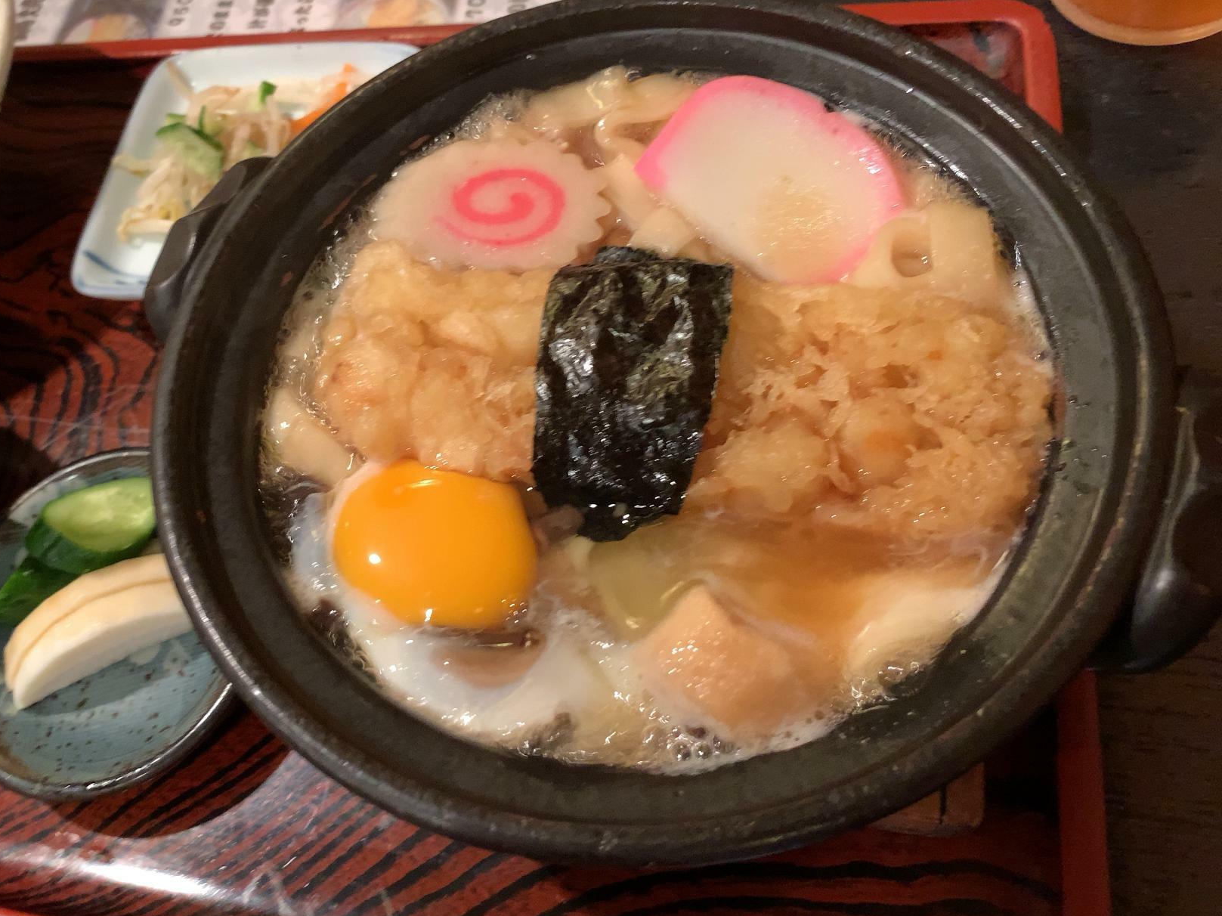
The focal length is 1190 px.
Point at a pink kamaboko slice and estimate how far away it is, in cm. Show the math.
Pixel: (774, 177)
Edges: (663, 129), (883, 223)
Span in the image = sqrt((883 - 663)^2 + (223 - 129)^2) = 239 px
True span ≈ 5.0 cm
Distance = focal length * true span / span in the image = 1190 * 5.0 / 239 = 24.9 cm
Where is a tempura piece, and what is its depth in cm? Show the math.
Pixel: (876, 412)
Edges: (719, 397), (1048, 430)
Span in the image = sqrt((1048 - 719)^2 + (430 - 397)^2) = 331 px
True span ≈ 6.0 cm
Distance = focal length * true span / span in the image = 1190 * 6.0 / 331 = 21.6 cm
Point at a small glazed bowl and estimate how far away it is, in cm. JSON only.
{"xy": [88, 708], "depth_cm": 29.1}
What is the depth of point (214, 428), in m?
0.24
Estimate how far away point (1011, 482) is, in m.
0.21
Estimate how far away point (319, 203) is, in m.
0.26
